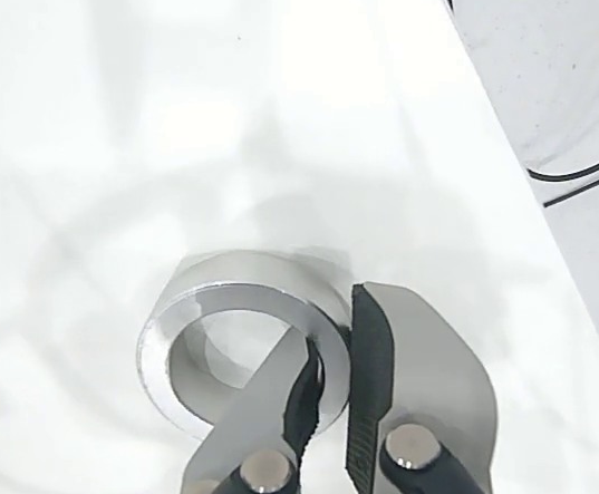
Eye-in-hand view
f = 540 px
1. camera to point (x=456, y=216) distance pls
A rough figure will do.
115 mm
2. What's the camera depth reading for point (x=61, y=383)? A rough figure will do.
149 mm
3. Identify the one closer to the camera: point (x=303, y=16) or point (x=328, y=461).
Point (x=303, y=16)
4. Which of the two, point (x=500, y=373) or point (x=67, y=465), is further from the camera?
Point (x=67, y=465)
5. Give me the depth of point (x=37, y=344). A rough figure will do.
143 mm
6. What is the true 3D distance from point (x=303, y=16) to point (x=37, y=344)? A rough figure will do.
104 mm
